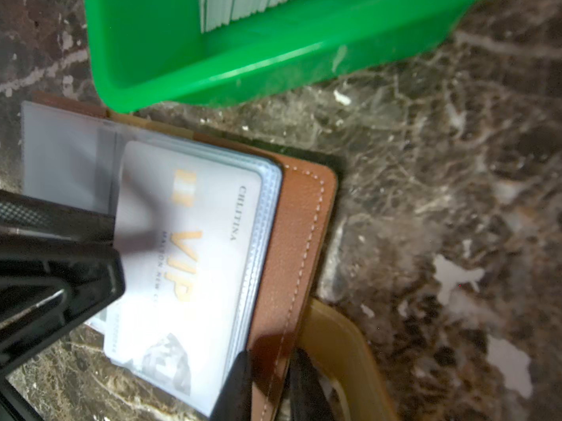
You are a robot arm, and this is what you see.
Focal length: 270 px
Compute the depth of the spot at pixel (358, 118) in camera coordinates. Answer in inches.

3.3 inches from the camera.

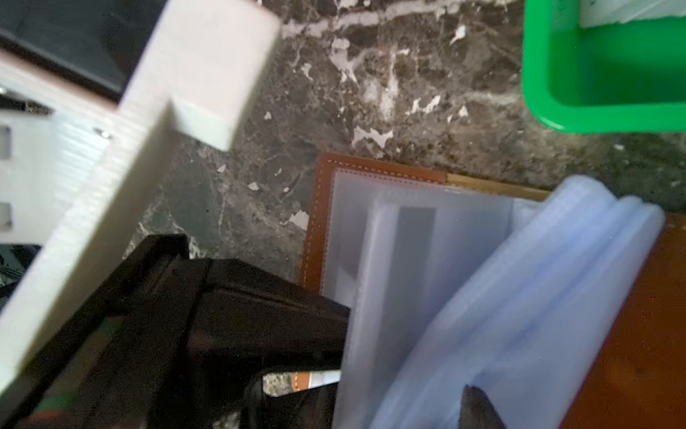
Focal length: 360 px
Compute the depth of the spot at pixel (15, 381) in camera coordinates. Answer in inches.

3.1 inches from the camera.

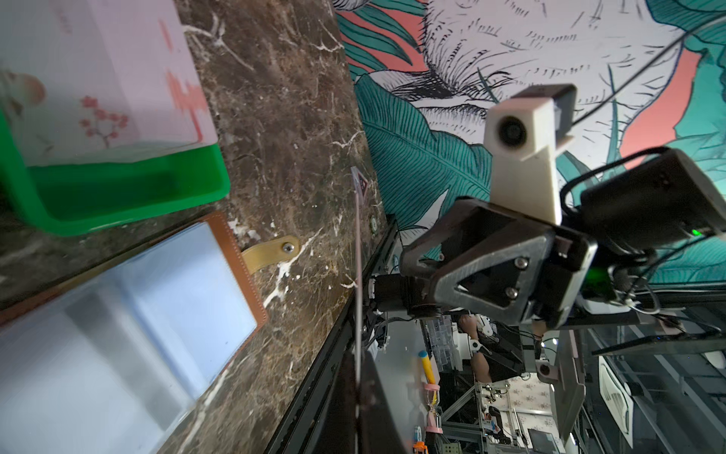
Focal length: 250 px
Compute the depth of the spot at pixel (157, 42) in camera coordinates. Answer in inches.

5.7 inches from the camera.

